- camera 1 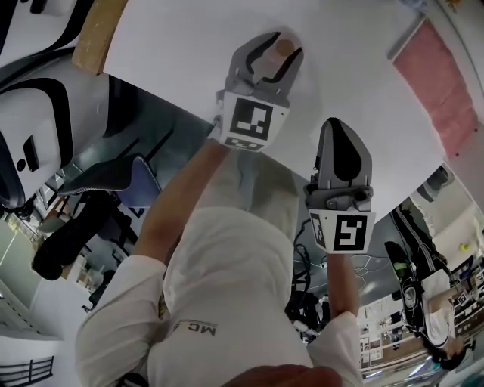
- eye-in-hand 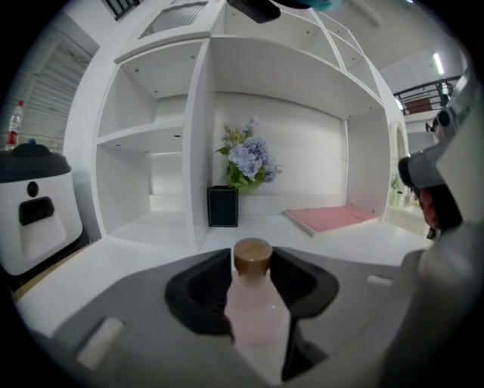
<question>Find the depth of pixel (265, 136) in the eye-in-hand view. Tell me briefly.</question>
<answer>Looks like 44.8 centimetres.</answer>
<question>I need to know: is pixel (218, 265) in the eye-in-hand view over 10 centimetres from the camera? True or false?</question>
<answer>false</answer>
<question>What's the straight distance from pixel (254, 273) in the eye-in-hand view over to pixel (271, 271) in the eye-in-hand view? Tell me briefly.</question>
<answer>Roughly 1.8 centimetres in a straight line.</answer>
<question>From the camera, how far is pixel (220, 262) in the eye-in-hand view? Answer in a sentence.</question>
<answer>The camera is 7.3 centimetres from pixel (220, 262) in the eye-in-hand view.</answer>
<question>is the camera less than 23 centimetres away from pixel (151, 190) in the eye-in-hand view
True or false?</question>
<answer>false</answer>
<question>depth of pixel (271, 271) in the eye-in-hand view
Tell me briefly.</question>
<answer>8.9 centimetres.</answer>
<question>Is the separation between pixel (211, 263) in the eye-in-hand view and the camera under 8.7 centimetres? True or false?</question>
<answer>true</answer>
